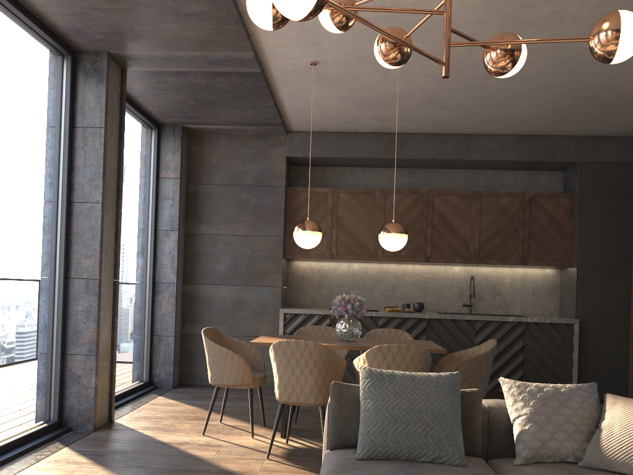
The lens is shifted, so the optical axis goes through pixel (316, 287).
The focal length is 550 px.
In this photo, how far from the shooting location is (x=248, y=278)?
6492 mm

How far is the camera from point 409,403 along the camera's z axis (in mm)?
2650

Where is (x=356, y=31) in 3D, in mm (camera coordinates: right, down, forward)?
(288, -1853, 3948)

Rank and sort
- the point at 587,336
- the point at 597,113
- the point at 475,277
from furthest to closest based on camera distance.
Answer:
the point at 475,277 → the point at 587,336 → the point at 597,113

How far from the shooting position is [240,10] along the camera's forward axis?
371 cm

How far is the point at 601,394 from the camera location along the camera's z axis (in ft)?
20.4

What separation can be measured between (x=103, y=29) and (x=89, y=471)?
3.07 meters

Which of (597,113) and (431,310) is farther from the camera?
(431,310)

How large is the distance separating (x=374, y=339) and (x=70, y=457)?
98.5 inches

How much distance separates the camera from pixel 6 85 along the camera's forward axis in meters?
3.55

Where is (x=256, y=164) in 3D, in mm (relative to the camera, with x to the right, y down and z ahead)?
(-718, -1468, 6501)

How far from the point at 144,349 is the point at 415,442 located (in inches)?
169

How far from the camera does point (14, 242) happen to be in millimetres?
3695

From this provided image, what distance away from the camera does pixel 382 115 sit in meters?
5.79

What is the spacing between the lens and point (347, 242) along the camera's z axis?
656 cm

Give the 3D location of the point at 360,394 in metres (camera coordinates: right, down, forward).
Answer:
(0.22, 0.54, 2.77)

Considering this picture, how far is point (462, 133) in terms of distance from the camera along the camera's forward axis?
6.33m

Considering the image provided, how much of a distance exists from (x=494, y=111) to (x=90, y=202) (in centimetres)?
396

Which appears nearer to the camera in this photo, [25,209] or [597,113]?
[25,209]

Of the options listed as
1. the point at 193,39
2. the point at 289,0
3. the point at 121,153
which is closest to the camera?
the point at 289,0

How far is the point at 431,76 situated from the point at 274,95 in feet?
4.98

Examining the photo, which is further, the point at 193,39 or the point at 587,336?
the point at 587,336

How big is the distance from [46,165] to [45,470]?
2167 millimetres
